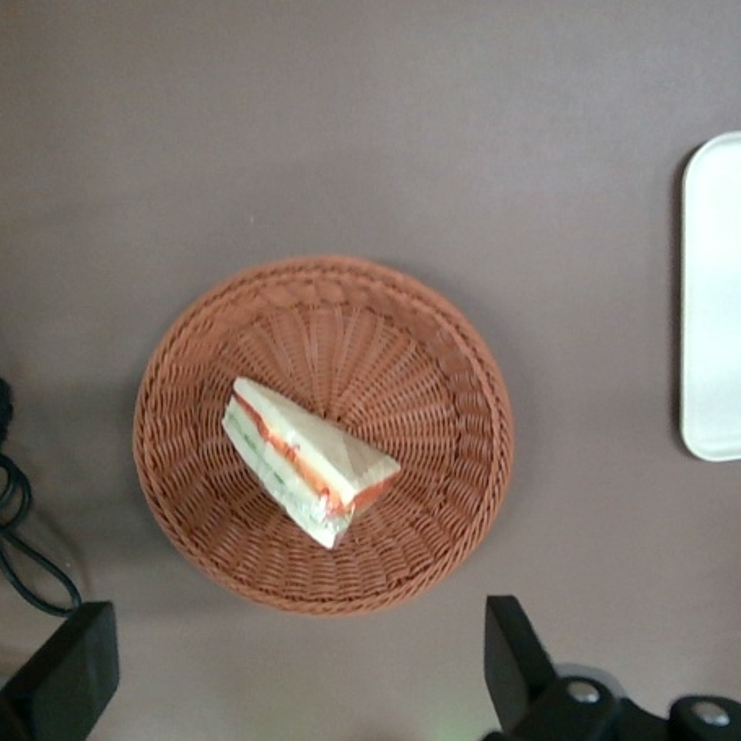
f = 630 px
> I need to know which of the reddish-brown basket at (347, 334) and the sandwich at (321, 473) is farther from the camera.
The reddish-brown basket.
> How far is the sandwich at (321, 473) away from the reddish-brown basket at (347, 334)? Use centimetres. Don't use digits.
Twelve centimetres.
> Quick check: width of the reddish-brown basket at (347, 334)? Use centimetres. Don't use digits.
Twenty-nine centimetres.
